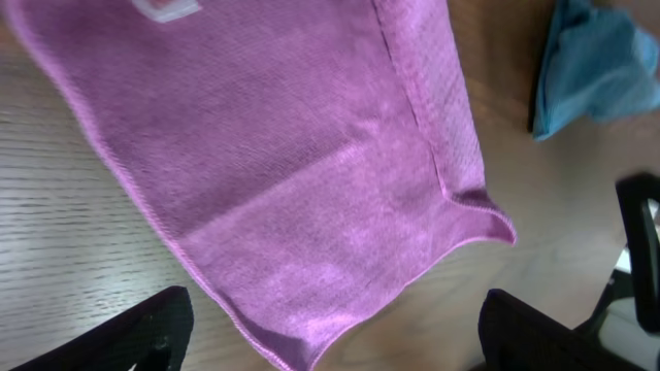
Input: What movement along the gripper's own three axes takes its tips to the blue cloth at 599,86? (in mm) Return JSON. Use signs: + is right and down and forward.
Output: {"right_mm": 237, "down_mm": -23, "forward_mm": 234}
